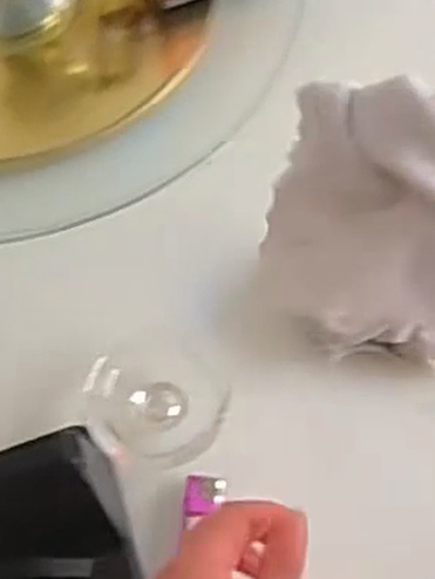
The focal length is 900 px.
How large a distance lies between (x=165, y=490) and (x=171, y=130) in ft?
1.034

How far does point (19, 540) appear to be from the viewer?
0.503m

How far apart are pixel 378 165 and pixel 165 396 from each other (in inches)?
10.82

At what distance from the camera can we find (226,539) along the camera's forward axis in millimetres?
405

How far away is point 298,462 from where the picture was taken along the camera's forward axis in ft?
1.763

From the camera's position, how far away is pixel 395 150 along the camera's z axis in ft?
1.060

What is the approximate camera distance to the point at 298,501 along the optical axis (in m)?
0.529

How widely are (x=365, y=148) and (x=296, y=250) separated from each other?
0.160 ft

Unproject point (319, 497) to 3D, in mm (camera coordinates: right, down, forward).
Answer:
(59, 118, 529)

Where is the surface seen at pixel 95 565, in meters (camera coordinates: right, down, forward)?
(-0.066, 0.149, 0.512)

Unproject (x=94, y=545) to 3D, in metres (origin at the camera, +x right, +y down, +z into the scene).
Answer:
(-0.067, 0.138, 0.509)

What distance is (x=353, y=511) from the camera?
525 mm

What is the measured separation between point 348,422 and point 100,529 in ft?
0.505

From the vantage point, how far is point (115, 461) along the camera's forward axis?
536mm

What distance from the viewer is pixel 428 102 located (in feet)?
1.052

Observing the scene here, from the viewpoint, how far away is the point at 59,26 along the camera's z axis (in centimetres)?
70.9
